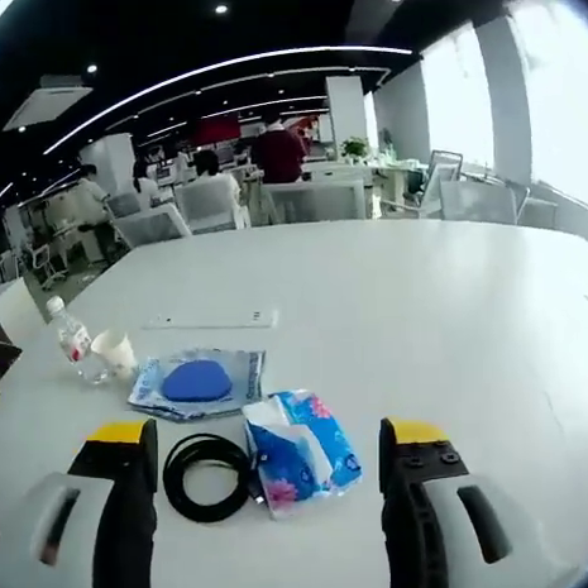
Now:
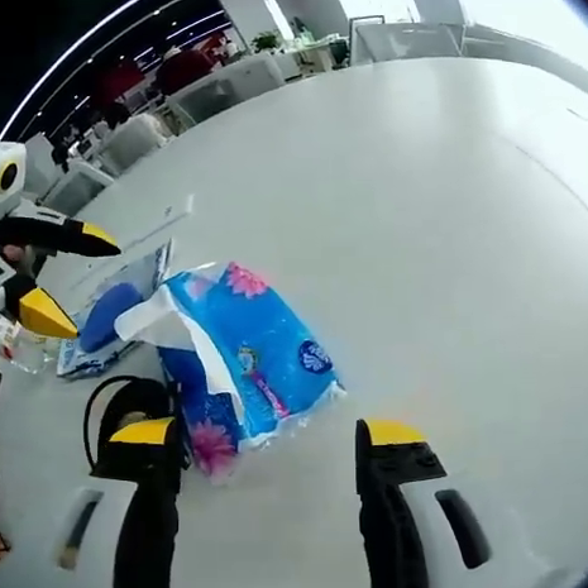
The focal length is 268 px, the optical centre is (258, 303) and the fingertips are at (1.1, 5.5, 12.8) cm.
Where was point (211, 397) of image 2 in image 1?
[290, 468]
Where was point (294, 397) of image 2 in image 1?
[337, 479]
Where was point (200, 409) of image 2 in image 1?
[276, 471]
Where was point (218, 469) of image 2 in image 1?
[280, 508]
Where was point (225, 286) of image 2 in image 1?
[308, 407]
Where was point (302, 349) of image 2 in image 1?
[348, 457]
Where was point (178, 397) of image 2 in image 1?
[260, 462]
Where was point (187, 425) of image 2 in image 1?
[262, 478]
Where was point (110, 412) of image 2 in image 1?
[197, 456]
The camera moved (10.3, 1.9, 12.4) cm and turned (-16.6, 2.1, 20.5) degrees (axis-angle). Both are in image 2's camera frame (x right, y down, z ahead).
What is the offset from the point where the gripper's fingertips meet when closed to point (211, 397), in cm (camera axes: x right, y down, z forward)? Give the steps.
Same point in image 1: (290, 468)
Lens distortion: too large to triangulate
Depth by eye ≈ 15.8 cm
Right of the camera ≈ -2.9 cm
Down from the camera ≈ 5.9 cm
Offset = (right, down, depth) − fingertips = (-2.9, 5.9, 15.8) − (1.1, 5.5, 12.8) = (-4.0, 0.4, 3.0) cm
Between the fingers? no
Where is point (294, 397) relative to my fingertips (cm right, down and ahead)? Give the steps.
Same point in image 1: (337, 479)
Lens distortion: too large to triangulate
Depth by eye ≈ 15.1 cm
Right of the camera ≈ 2.1 cm
Down from the camera ≈ 5.6 cm
Offset = (right, down, depth) − fingertips = (2.1, 5.6, 15.1) − (1.1, 5.5, 12.8) = (1.0, 0.1, 2.3) cm
Between the fingers? no
